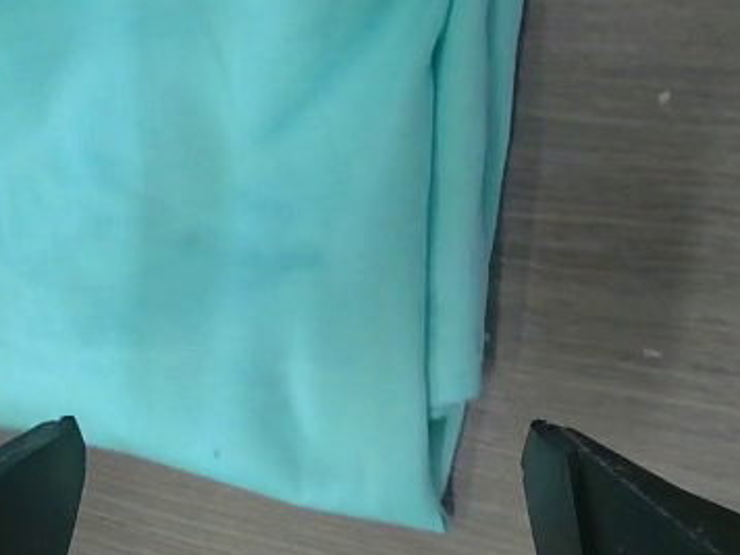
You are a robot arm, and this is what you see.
Euclidean distance, fingertips → the green fabric located at column 121, row 142? Report lengths in inches. Reply in plain English.

About 4.4 inches from the green fabric located at column 121, row 142.

